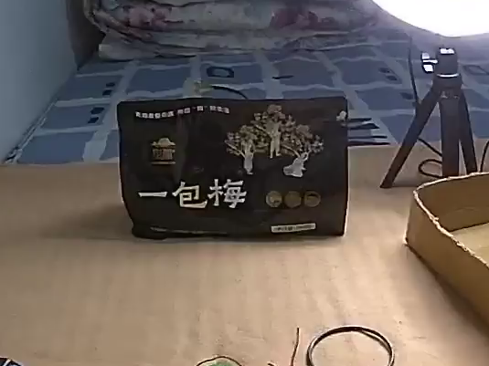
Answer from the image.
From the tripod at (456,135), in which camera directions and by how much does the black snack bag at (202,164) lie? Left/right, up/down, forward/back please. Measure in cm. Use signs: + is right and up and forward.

-26.9, -3.4, -0.9

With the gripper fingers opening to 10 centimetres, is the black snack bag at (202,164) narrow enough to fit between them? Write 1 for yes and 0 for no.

0

